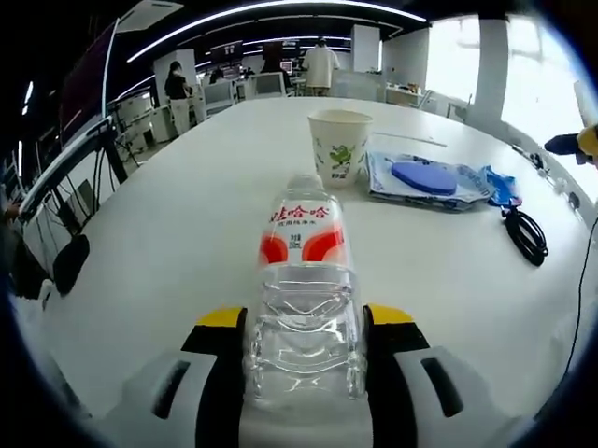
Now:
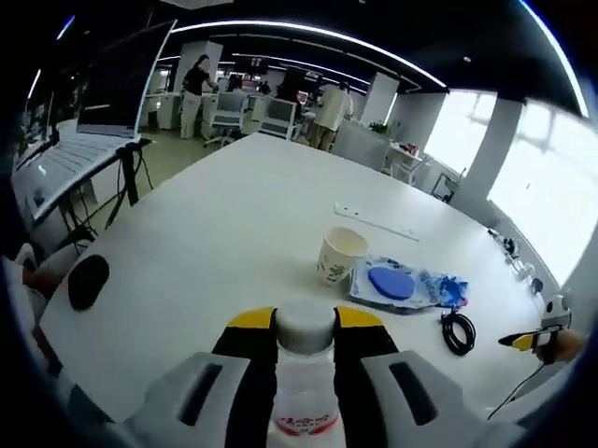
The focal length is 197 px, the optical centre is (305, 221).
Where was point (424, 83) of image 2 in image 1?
[404, 23]
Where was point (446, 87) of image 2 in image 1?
[426, 21]
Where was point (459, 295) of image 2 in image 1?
[509, 194]
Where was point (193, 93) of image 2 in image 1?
[178, 99]
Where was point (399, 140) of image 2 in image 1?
[398, 83]
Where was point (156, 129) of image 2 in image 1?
[154, 144]
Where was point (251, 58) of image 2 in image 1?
[223, 47]
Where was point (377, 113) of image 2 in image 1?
[367, 65]
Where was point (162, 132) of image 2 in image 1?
[160, 144]
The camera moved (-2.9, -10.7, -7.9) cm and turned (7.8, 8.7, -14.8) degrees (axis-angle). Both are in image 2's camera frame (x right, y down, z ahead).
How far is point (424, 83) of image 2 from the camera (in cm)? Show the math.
In image 1: (404, 23)
Lens distortion: too large to triangulate
Depth by eye ≈ 346.7 cm
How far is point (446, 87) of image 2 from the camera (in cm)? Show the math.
In image 1: (426, 21)
Lens distortion: too large to triangulate
Depth by eye ≈ 280.6 cm
